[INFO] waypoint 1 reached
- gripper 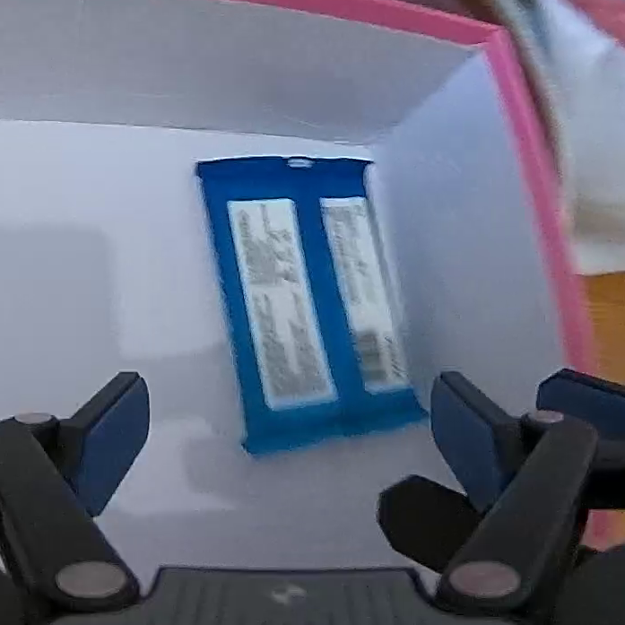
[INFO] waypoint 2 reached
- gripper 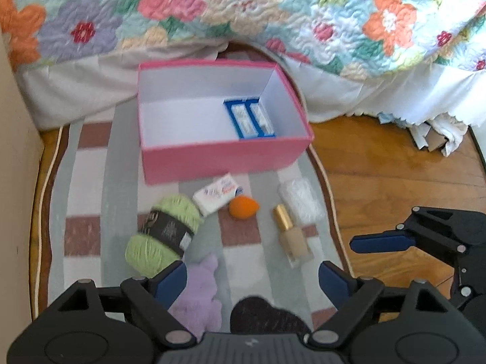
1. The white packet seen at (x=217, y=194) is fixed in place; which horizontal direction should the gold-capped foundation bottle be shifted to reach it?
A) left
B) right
A) left
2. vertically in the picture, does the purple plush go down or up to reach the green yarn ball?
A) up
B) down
A) up
